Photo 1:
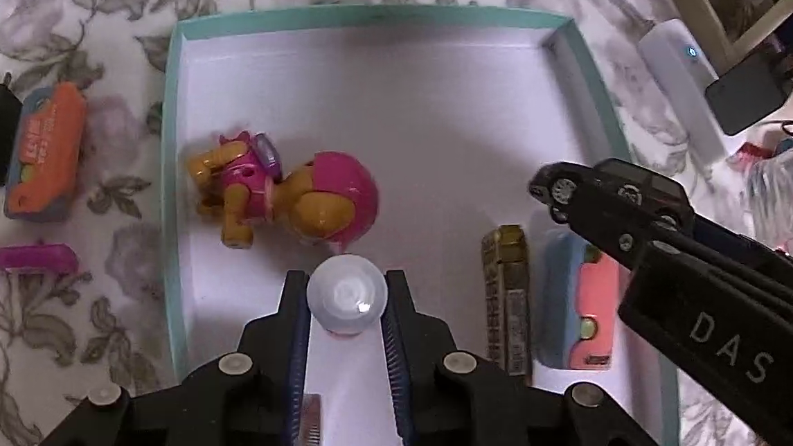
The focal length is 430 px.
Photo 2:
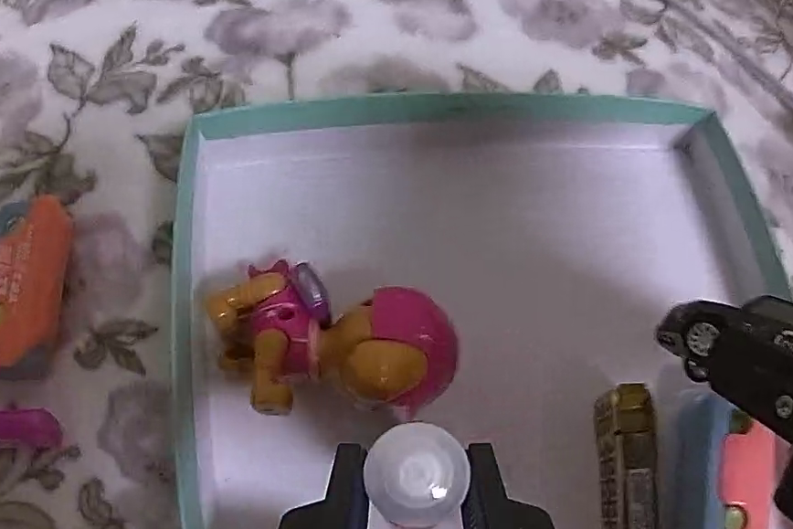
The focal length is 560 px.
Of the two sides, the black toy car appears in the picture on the right.
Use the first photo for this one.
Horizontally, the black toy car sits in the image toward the right.
